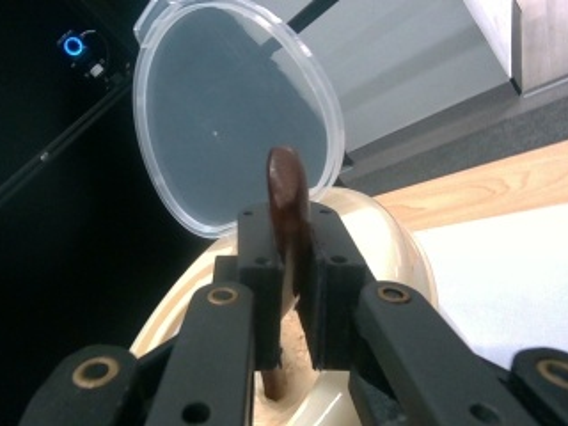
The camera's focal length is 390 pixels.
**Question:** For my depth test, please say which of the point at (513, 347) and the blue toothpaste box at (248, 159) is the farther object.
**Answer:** Can't see any blue toothpaste box.

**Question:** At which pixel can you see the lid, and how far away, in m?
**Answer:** (229, 107), 0.212 metres

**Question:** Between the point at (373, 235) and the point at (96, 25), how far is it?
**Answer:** 1.462 metres.

